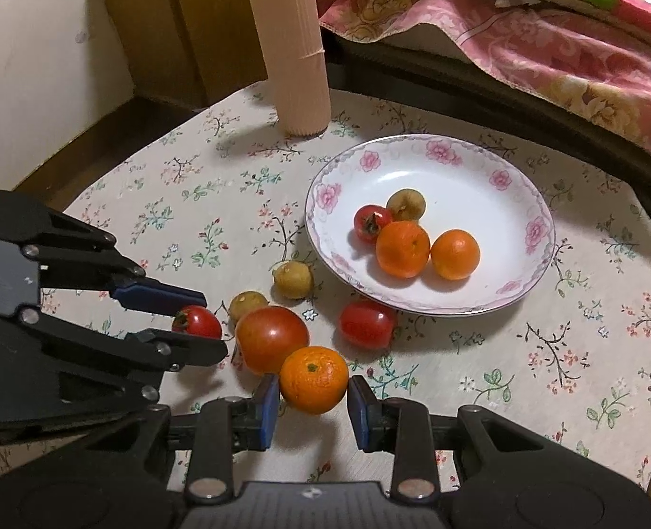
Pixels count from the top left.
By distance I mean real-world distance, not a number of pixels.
range the point at (x=576, y=511) to the point at (x=256, y=130) - 41.5 cm
camera range to the point at (x=340, y=319) - 20.8 cm
the point at (x=600, y=311) to the point at (x=417, y=177) straight line - 18.5 cm
the point at (x=256, y=130) distance to camera - 38.3 cm
the point at (x=69, y=119) vs the point at (x=600, y=311) depth delta - 60.7 cm
nearest pick (the point at (x=577, y=387), the point at (x=417, y=177)) - the point at (x=577, y=387)
camera range to the point at (x=576, y=511) - 3.7 cm
